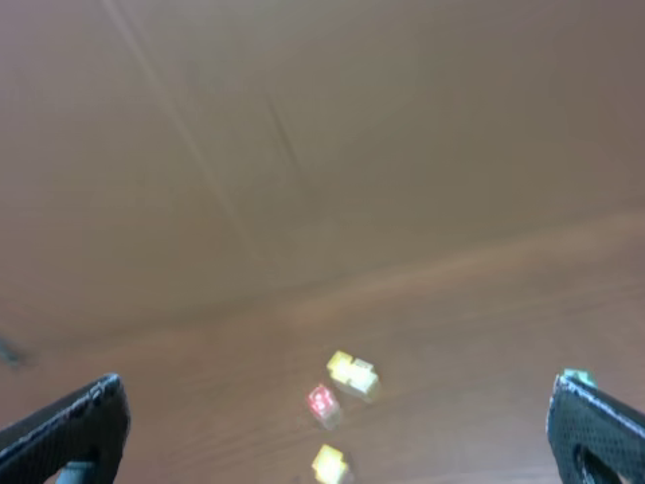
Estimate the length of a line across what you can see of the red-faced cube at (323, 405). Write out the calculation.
Actual size ~ 5.4 cm
Opposite edges: (312, 390), (337, 422)
Apparent size = sqrt((337 - 312)**2 + (422 - 390)**2) = 41 px
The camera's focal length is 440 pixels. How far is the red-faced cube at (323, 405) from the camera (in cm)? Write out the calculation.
Distance = focal length * actual size / apparent size = 440 * 5.4 / 41 = 58.0 cm
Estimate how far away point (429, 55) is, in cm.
56.8
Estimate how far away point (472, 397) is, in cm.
53.6
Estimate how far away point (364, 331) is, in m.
0.685
